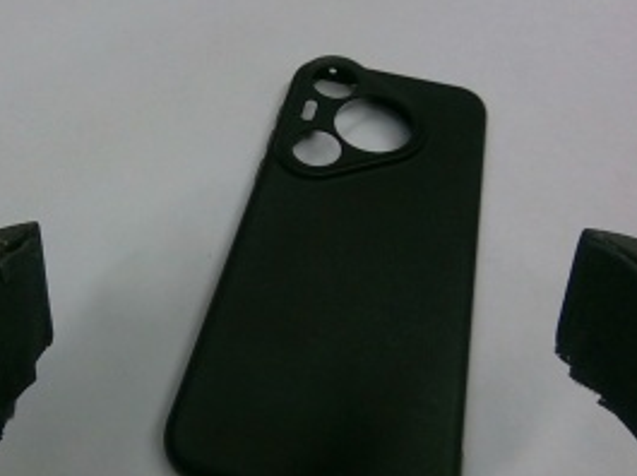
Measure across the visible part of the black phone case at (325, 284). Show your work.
True span: about 7.7 cm
Opposite edges: (221, 276), (471, 296)
Apparent span = sqrt((471 - 221)^2 + (296 - 276)^2) = 251 px
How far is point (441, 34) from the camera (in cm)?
24.2
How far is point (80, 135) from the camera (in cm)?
20.9
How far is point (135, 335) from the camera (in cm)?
16.4
